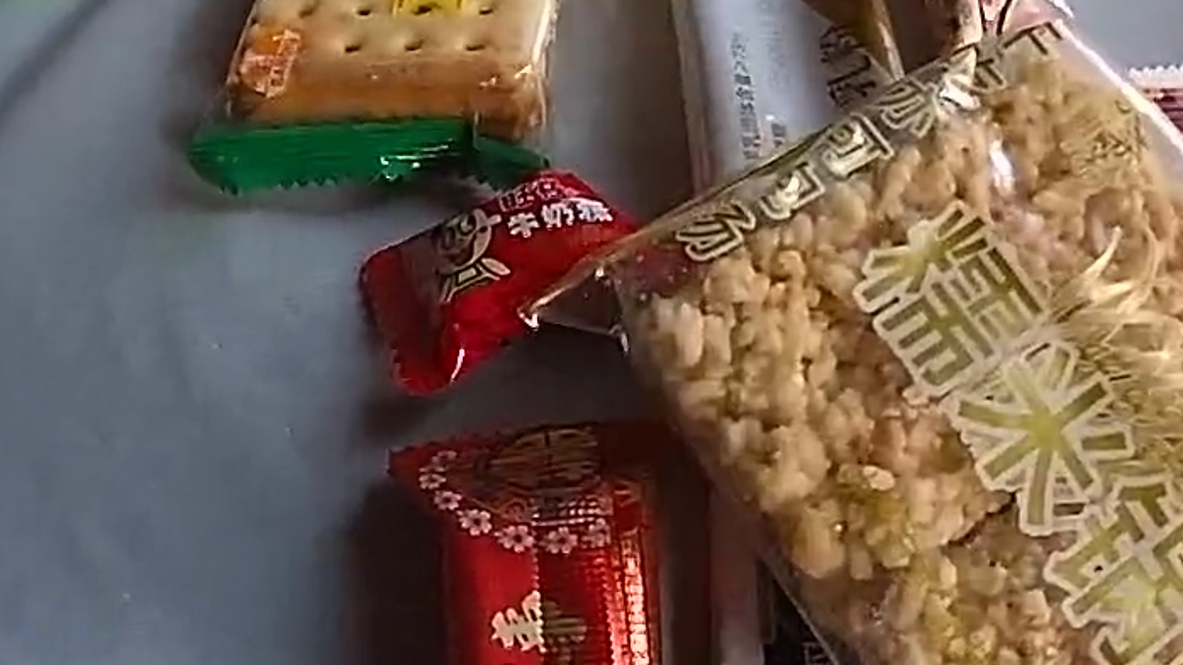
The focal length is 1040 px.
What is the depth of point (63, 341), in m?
0.153
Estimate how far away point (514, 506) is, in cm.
11.9
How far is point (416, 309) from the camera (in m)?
0.142
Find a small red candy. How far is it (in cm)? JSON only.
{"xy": [455, 294], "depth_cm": 13.6}
